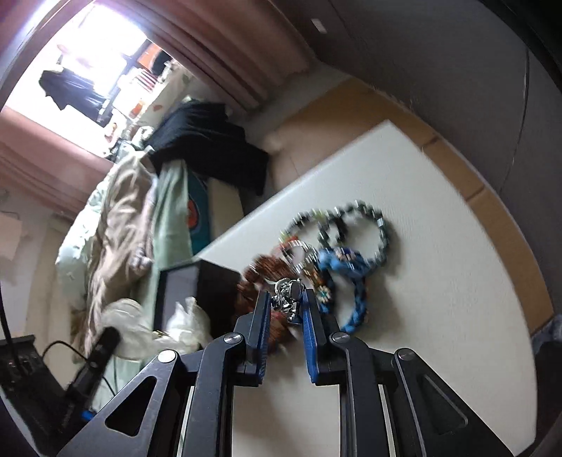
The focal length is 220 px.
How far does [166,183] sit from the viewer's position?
57.5cm

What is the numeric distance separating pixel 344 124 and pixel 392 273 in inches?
35.51

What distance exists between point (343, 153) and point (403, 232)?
113 millimetres

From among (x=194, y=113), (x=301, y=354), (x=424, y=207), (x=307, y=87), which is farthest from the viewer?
(x=307, y=87)

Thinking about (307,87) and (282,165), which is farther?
(307,87)

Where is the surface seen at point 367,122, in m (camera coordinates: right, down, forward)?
(0.356, -0.512, 0.776)

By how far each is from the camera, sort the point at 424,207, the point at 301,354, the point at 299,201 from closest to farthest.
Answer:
1. the point at 424,207
2. the point at 301,354
3. the point at 299,201

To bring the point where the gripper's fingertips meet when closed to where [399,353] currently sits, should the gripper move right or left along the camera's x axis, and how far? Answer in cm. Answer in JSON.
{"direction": "right", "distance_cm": 4.2}

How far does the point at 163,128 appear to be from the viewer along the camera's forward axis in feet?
2.782

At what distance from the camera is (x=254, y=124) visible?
1292mm

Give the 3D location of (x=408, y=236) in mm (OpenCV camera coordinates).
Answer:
(101, -4, 156)

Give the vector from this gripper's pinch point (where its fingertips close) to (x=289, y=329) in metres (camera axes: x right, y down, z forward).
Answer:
(0.003, 0.046, 0.063)

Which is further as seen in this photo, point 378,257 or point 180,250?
point 180,250

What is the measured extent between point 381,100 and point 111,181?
1.209 m

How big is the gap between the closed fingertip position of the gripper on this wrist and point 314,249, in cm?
8.5

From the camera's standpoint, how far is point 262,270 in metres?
0.207

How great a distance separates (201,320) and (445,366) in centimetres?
21.2

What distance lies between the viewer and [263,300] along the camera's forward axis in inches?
4.43

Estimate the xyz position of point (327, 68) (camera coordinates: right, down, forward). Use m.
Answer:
(0.292, -1.176, 1.096)

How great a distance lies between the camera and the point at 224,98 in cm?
118.1

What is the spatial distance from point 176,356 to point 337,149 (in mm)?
910

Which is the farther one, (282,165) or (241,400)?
(282,165)

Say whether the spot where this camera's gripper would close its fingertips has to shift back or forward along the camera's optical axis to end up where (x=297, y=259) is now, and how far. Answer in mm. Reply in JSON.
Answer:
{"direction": "forward", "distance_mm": 81}

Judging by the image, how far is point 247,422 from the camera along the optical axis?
0.578 ft

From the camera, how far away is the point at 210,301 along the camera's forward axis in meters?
0.212

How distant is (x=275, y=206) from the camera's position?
0.841 ft

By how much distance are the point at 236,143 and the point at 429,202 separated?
35.78 inches
